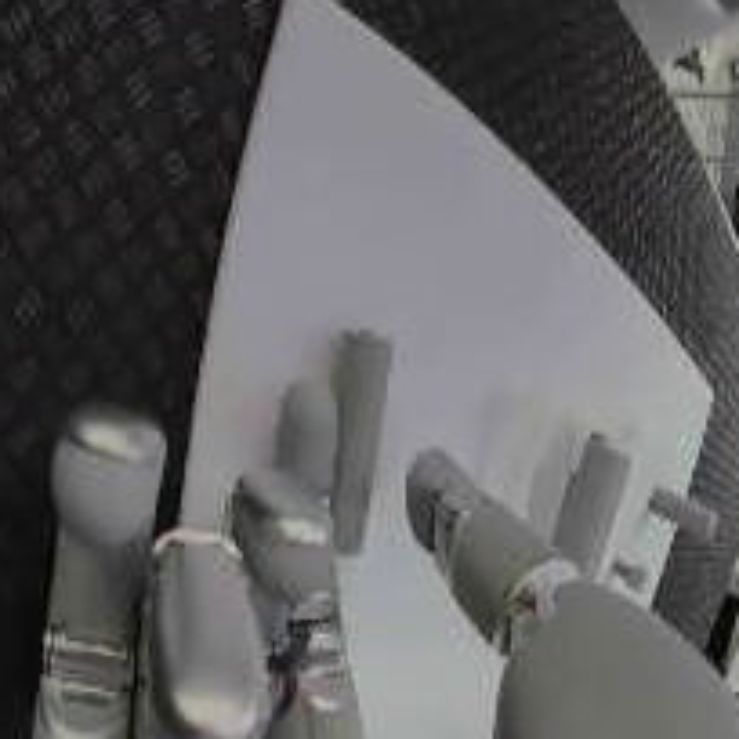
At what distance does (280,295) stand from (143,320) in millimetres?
36

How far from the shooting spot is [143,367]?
0.374 ft

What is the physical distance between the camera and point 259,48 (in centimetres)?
12.0

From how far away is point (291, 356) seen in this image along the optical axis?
13.4 cm

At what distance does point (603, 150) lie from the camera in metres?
0.206

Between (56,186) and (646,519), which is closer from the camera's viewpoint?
(56,186)

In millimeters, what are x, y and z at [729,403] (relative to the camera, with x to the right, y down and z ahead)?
(337, 5, 394)

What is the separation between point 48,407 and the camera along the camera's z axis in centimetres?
10.2

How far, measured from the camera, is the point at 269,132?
0.122 metres

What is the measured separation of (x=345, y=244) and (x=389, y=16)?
0.188 ft

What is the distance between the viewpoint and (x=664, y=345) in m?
0.265

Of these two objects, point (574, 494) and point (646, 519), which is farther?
point (646, 519)

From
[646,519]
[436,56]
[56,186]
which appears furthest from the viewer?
[646,519]

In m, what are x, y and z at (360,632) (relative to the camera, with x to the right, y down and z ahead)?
(-0.003, 0.073, 0.161)

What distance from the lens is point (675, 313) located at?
0.919ft

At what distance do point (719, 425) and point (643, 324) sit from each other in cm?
22.3

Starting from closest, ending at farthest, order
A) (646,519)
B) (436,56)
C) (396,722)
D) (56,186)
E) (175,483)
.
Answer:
1. (56,186)
2. (175,483)
3. (436,56)
4. (396,722)
5. (646,519)

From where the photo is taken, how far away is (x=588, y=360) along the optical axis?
0.706 feet

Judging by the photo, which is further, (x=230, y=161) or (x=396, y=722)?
(x=396, y=722)

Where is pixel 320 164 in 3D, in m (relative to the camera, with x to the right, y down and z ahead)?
(-0.013, -0.044, 0.131)

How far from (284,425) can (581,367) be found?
0.144 metres

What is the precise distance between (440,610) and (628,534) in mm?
162
